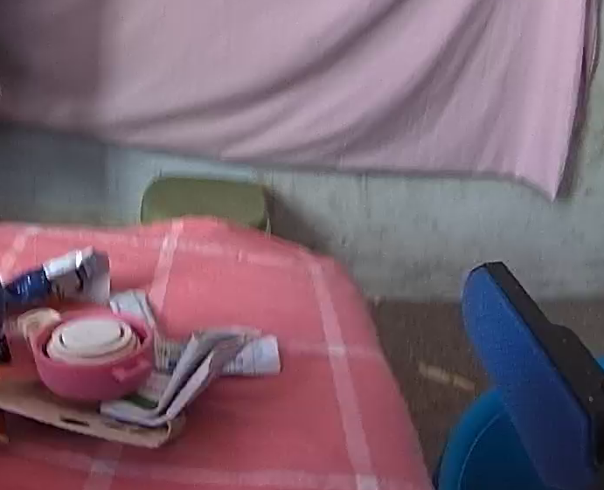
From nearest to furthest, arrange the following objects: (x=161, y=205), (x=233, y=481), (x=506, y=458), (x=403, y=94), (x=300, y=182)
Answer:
(x=233, y=481), (x=506, y=458), (x=161, y=205), (x=403, y=94), (x=300, y=182)

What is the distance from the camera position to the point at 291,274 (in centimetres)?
36.9

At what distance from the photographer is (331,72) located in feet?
3.282

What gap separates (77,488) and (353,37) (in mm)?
944

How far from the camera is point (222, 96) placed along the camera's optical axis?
3.309ft

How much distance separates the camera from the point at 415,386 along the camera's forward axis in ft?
3.388

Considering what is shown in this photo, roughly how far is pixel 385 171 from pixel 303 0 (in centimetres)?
40.7

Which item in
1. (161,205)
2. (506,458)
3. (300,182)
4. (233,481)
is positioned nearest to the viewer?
(233,481)

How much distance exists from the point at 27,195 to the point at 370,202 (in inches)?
30.90

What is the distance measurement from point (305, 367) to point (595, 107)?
1144 millimetres

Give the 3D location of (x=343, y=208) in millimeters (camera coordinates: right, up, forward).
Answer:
(92, 79, 1181)

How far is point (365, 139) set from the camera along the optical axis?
42.30 inches

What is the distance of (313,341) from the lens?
0.304 m

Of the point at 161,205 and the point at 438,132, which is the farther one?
the point at 438,132

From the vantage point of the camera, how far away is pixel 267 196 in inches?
45.60

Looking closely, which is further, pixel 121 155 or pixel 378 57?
pixel 121 155

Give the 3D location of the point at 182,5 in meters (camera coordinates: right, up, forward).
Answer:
(-0.225, 0.453, 0.931)

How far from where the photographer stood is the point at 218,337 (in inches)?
8.71

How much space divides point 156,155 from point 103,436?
96.5 cm

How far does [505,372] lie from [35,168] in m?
1.203

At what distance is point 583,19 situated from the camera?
3.022ft

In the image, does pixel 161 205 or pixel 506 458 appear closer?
pixel 506 458

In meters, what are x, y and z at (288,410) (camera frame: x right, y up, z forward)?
(-0.005, -0.079, 0.247)
